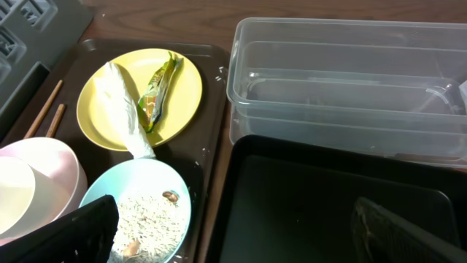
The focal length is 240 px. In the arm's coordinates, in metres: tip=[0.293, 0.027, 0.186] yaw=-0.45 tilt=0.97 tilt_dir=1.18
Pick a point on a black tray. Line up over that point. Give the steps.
Black tray: at (295, 185)
Where the gripper would land: (244, 251)
Offset right in the picture: about 0.065 m
Offset up in the picture: about 0.073 m
Picture right, in the arm's axes = (cos(yaw), sin(yaw)) = (cos(-0.45), sin(-0.45)) = (0.900, -0.435)
Picture up, in the arm's axes = (-sin(yaw), cos(yaw)) = (0.435, 0.900)
Move = offset right * picture right + offset up * picture up = 0.065 * (0.900, -0.435) + 0.073 * (0.435, 0.900) = (0.090, 0.037) m
New position = tip + move = (0.293, 0.027) + (0.090, 0.037) = (0.383, 0.064) m
Length of the move = sqrt(0.090^2 + 0.037^2) = 0.097 m
Already lined up (within 0.02 m)? 0.097 >= 0.02, so no
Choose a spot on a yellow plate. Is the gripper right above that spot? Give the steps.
Yellow plate: at (140, 62)
Where the gripper would land: (244, 251)
Offset right in the picture: about -0.168 m
Offset up in the picture: about 0.278 m
Picture right, in the arm's axes = (cos(yaw), sin(yaw)) = (cos(-0.45), sin(-0.45)) = (0.900, -0.435)
Picture up, in the arm's axes = (-sin(yaw), cos(yaw)) = (0.435, 0.900)
Move = offset right * picture right + offset up * picture up = -0.168 * (0.900, -0.435) + 0.278 * (0.435, 0.900) = (-0.030, 0.323) m
New position = tip + move = (0.293, 0.027) + (-0.030, 0.323) = (0.263, 0.350) m
Length of the move = sqrt((-0.030)^2 + 0.323^2) = 0.324 m
Lined up (within 0.02 m)? 0.324 >= 0.02, so no
